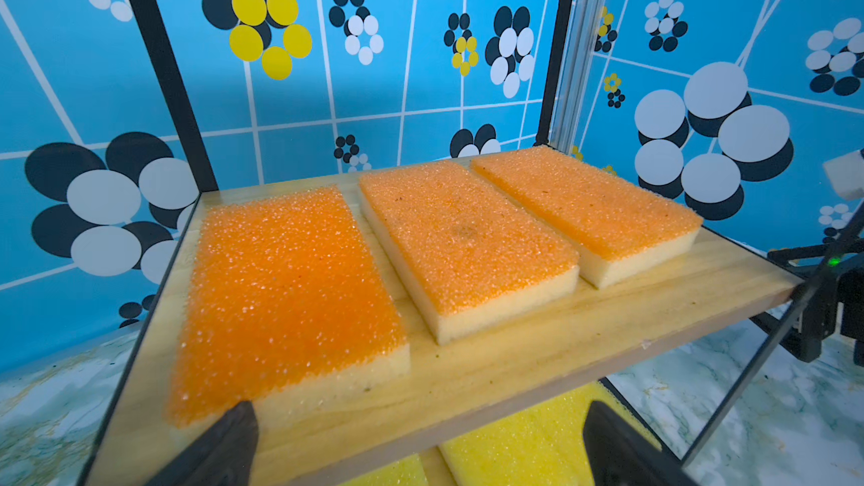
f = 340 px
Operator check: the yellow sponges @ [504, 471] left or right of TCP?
right
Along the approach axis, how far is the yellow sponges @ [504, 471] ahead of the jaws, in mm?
about 70 mm
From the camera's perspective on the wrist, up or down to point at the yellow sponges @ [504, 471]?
down
